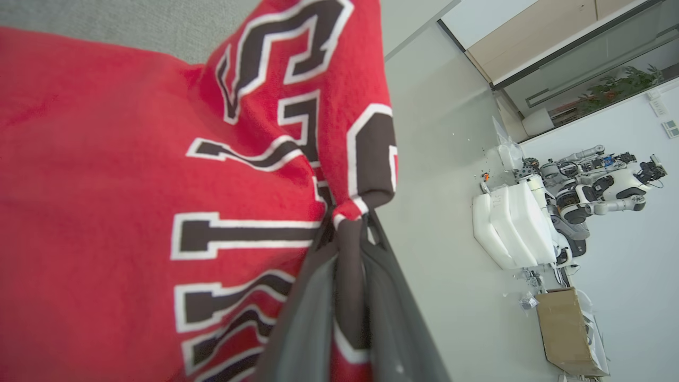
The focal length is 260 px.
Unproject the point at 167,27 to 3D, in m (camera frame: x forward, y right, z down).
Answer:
(0.172, -0.115, -0.110)

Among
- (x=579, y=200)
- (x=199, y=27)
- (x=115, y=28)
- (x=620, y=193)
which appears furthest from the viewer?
(x=579, y=200)

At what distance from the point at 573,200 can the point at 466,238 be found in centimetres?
108.9

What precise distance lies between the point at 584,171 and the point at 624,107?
2.614 feet

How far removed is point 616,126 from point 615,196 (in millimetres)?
1527

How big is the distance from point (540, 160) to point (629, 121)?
0.857 metres

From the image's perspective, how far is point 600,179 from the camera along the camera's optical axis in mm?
1776

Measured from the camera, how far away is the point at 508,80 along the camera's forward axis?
3613 millimetres

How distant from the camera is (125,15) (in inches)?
6.02

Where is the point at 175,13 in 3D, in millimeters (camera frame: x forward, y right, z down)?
(181, -115, -125)

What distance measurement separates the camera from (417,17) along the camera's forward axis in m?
0.628

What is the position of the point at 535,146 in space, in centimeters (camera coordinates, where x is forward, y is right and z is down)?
(304.6, 235.3, -51.4)

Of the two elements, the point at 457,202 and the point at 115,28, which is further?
the point at 457,202

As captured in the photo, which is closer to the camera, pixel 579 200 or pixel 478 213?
pixel 478 213

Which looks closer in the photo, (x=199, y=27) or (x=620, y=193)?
(x=199, y=27)

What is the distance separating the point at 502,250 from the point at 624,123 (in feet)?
8.108

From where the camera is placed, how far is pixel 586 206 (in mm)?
1743

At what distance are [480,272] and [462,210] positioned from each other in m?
0.369

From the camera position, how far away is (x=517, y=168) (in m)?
2.582

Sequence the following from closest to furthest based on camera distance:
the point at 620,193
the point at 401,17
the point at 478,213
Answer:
the point at 401,17 < the point at 478,213 < the point at 620,193

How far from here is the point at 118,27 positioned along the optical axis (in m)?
0.147

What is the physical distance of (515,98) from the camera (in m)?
3.943

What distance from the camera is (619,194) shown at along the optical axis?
5.391 feet
